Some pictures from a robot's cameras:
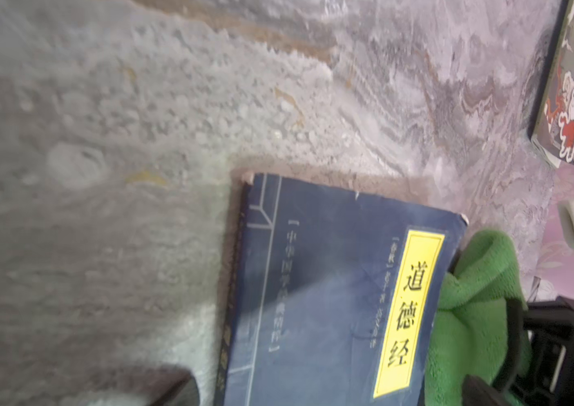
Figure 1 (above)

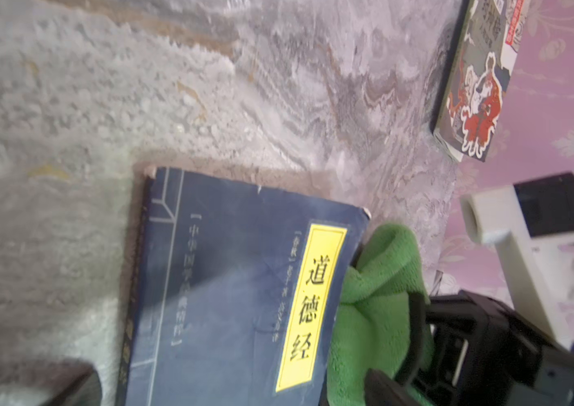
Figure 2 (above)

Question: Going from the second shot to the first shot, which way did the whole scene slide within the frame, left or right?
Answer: right

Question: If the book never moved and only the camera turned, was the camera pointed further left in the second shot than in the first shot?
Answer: no

